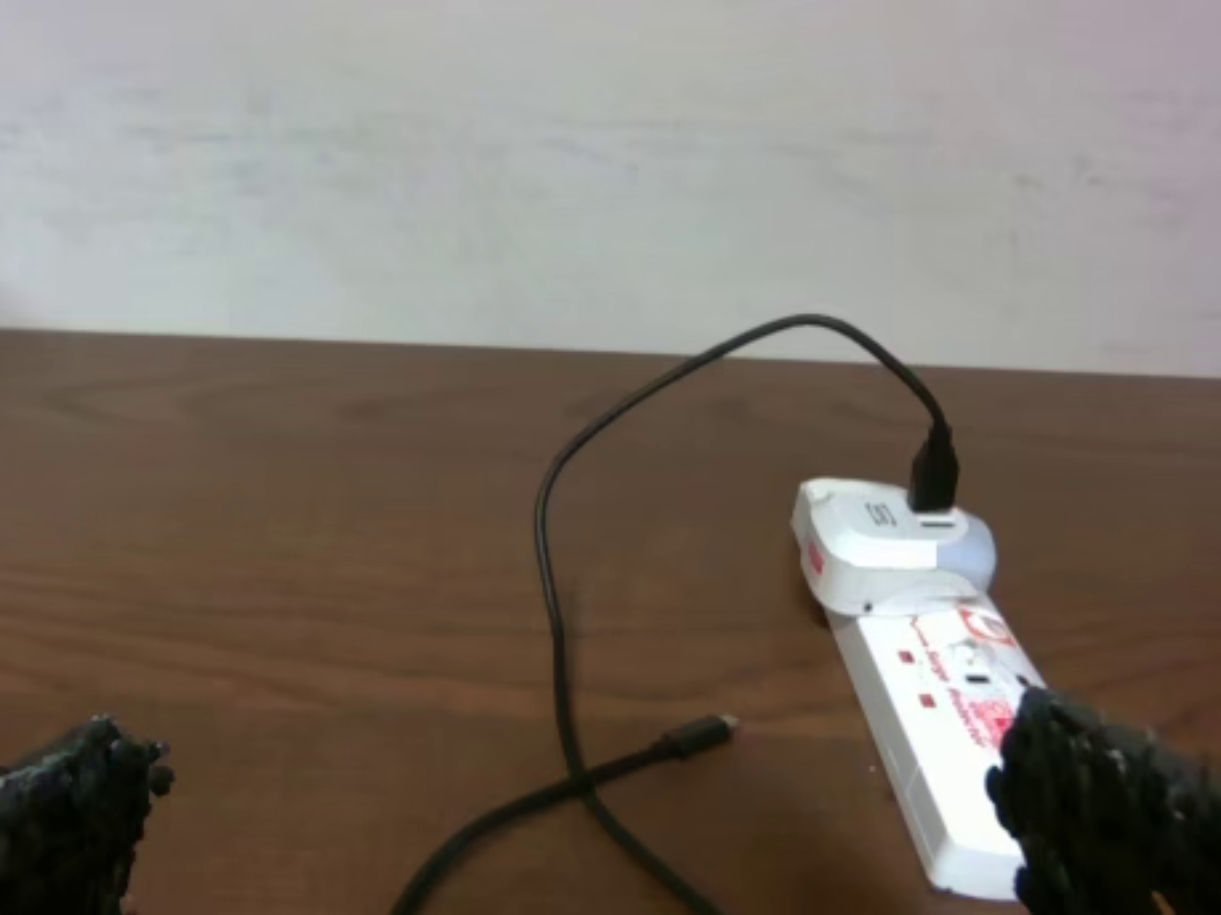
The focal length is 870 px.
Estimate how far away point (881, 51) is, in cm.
51.6
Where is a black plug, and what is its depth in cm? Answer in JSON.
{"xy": [935, 477], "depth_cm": 33.7}
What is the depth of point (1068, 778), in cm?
8.3
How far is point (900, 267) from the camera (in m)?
0.579
